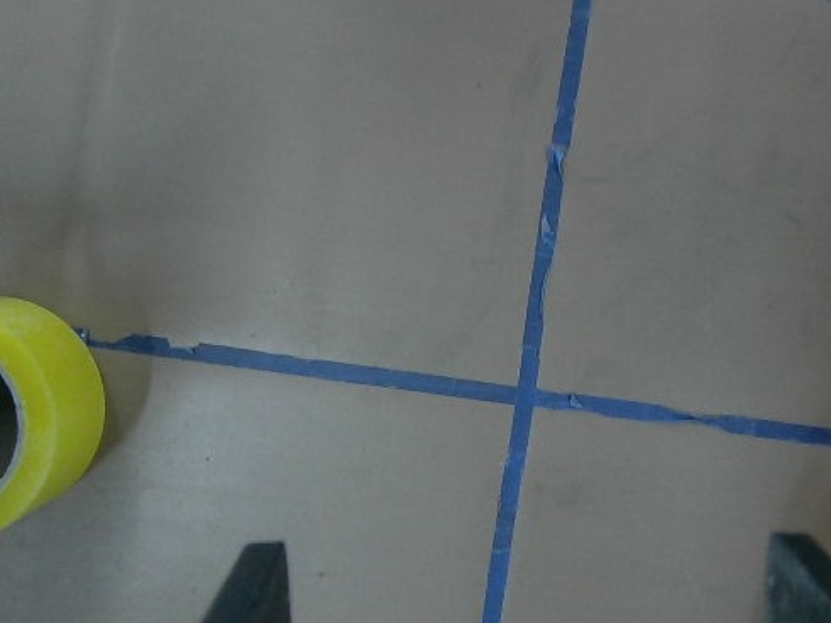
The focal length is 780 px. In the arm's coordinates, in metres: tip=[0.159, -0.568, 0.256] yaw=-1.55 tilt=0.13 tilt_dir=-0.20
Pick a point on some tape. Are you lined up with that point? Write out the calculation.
Tape: at (44, 364)
Spot straight below the gripper: (476, 397)
Error right in the image ≈ -0.204 m
Error up in the image ≈ 0.025 m
Image right, in the arm's axes = (cos(yaw), sin(yaw)) = (cos(-1.55), sin(-1.55)) = (0.021, -1.000)
Image up, in the arm's axes = (-sin(yaw), cos(yaw)) = (1.000, 0.021)
Move = error right × image right + error up × image up = -0.204 × (0.021, -1.000) + 0.025 × (1.000, 0.021) = (0.021, 0.205) m
New position = tip + move = (0.159, -0.568) + (0.021, 0.205) = (0.180, -0.363) m
Length of the move = √(0.021² + 0.205²) = 0.206 m
Lined up (within 0.02 m)? 0.206 ≥ 0.02, so no
